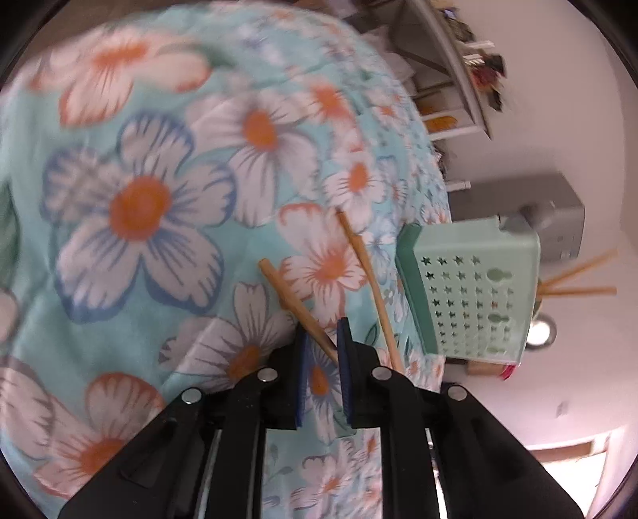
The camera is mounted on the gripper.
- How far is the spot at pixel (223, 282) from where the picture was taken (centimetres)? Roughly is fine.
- 8 centimetres
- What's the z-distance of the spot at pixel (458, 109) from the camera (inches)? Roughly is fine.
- 42 inches
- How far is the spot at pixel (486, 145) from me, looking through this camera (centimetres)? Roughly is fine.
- 161 centimetres
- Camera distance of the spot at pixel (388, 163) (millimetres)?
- 183 millimetres
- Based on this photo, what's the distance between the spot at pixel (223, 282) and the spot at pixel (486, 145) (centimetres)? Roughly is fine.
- 245 centimetres
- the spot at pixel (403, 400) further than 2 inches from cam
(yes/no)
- yes
